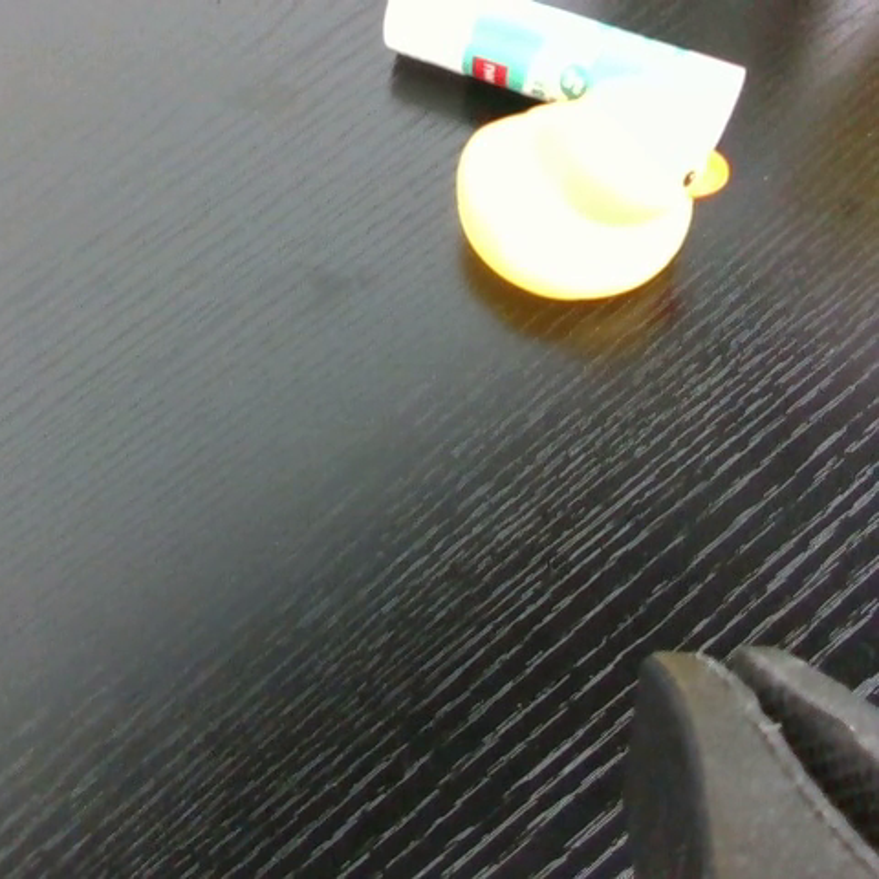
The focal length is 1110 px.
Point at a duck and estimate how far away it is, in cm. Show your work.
Position in the image: (579, 191)
Edge pixels: (464, 232), (724, 159)
Size in pixels = sqrt((724 - 464)^2 + (232 - 159)^2) = 270 px
Physical size: about 5.2 cm
Distance from the camera = focal length * physical size / size in pixels = 1110 * 5.2 / 270 = 21.4 cm
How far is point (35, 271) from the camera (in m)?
0.26
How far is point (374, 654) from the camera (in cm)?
21.4
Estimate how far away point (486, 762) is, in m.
0.20
